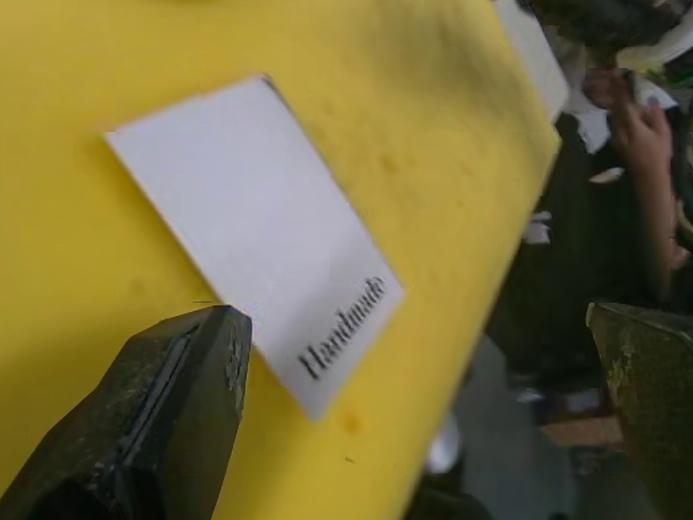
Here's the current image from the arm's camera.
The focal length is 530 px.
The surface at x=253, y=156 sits 150 millimeters from the camera.
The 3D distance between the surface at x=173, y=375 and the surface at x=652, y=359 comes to 71 millimeters.
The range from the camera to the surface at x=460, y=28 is 345 millimeters.
